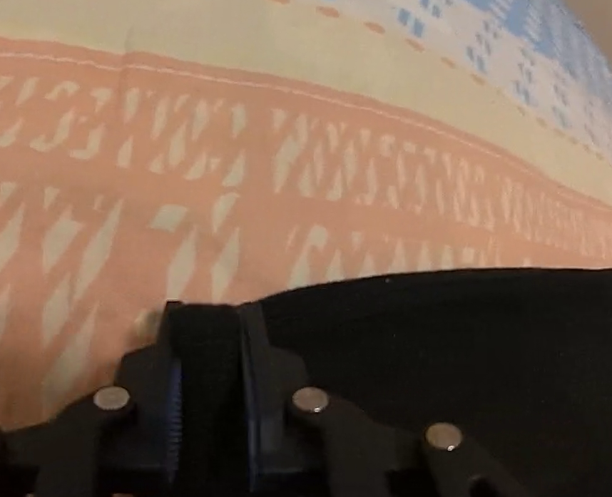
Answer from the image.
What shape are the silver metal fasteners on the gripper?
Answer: The silver fasteners are round.
Going by depth from the camera, is the point at (474, 346) the nearer one relative to the spot at pixel (101, 266)? Write 1 for yes and 0 for no.
Answer: 0
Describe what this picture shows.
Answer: A black gripper has its jaws on either side of a fold of black fabric, which lies on a colorful patterned cloth.
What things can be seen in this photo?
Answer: A black gripper, a piece of black fabric and a patterned cloth in peach, cream, blue and white are in view.
